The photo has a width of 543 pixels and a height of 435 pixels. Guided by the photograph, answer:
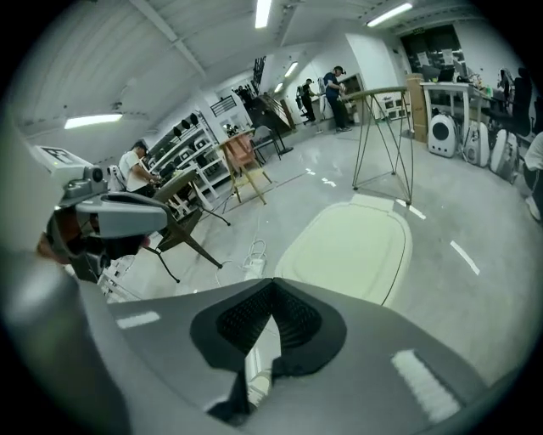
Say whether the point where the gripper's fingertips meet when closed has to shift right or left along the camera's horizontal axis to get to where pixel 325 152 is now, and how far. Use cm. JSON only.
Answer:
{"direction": "right", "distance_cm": 85.2}

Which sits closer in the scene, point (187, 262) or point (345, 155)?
point (187, 262)

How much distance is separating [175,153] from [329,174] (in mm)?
3709

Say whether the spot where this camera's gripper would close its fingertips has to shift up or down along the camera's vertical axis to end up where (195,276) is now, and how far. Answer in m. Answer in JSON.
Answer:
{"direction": "down", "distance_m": 0.471}

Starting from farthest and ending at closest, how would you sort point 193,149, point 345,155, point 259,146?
1. point 193,149
2. point 259,146
3. point 345,155

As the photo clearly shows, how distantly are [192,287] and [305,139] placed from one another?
397.1cm

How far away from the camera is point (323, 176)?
49.58 inches

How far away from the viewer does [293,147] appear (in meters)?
3.04

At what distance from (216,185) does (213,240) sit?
2699 millimetres

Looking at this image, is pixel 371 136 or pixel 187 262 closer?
pixel 187 262

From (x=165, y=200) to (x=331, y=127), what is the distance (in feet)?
13.74

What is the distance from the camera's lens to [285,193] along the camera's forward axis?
132.1 cm

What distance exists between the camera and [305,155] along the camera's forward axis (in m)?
2.11

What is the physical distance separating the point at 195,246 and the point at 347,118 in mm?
4471

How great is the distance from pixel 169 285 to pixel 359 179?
2059 mm

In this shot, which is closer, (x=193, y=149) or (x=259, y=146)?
(x=259, y=146)

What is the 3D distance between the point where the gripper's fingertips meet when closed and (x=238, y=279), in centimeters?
75.7

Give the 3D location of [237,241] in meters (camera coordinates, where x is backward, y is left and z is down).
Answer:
(-1.043, 0.286, 0.221)

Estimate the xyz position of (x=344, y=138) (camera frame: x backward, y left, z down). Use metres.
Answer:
(-2.064, -1.393, -1.497)

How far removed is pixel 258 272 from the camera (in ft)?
2.31

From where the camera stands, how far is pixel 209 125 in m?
2.72

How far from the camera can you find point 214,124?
2760 millimetres

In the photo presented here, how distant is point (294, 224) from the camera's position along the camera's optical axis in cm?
90.6

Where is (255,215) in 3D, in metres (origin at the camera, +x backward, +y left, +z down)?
(-1.242, 0.159, -0.001)

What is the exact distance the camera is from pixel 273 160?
277.1cm

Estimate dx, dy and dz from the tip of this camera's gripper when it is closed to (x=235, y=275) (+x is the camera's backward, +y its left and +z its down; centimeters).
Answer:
(-67.3, 23.4, 34.3)

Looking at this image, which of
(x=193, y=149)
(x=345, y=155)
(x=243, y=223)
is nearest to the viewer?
(x=243, y=223)
